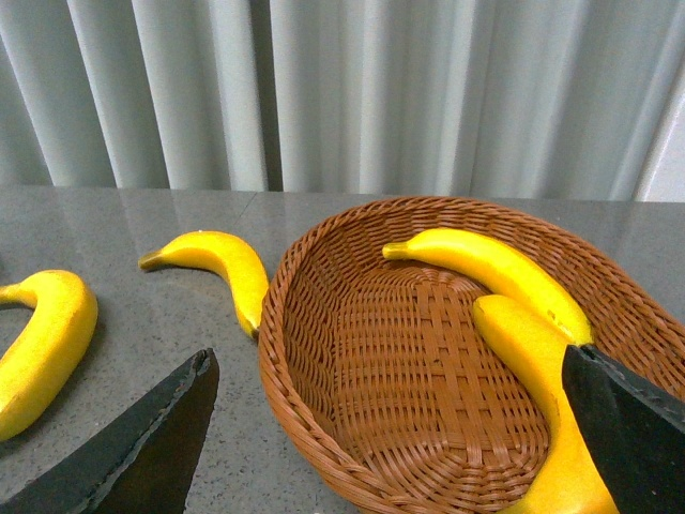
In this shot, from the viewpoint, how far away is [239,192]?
625mm

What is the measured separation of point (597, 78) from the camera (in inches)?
21.99

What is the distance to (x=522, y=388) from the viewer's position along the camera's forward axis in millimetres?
282

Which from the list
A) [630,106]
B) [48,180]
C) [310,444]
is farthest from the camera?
[48,180]

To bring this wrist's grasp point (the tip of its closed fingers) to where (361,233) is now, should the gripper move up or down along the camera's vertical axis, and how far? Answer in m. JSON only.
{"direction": "up", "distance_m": 0.049}

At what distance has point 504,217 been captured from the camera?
1.297ft

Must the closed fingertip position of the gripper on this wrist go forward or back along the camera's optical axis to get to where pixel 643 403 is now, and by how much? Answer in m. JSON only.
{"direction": "back", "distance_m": 0.024}

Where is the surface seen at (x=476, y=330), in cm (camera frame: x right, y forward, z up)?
(10.5, 33.5, -5.4)

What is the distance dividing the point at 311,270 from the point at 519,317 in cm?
15.7

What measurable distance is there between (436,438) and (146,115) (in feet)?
1.952

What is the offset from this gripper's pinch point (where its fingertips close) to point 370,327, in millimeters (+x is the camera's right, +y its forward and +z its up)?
(13, 236, -29)

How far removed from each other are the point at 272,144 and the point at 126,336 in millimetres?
370

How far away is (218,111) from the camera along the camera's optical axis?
621 millimetres

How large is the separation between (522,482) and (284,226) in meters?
0.380

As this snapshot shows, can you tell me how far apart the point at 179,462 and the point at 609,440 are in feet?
0.282

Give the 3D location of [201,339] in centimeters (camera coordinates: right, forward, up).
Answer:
(-11.3, 33.9, -6.2)

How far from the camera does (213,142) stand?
64.8cm

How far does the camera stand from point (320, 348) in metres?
0.302

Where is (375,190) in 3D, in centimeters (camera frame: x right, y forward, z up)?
(4.7, 64.0, 10.8)

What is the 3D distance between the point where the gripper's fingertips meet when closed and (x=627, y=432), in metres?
0.052

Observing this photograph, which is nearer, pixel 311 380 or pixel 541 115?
pixel 311 380

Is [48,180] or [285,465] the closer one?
[285,465]

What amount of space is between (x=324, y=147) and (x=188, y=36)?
23.1cm

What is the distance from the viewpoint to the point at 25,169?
66.8cm

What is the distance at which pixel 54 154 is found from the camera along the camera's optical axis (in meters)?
0.627

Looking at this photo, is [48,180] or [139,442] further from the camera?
[48,180]

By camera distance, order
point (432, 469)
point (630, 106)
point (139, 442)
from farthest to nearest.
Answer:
point (630, 106), point (432, 469), point (139, 442)
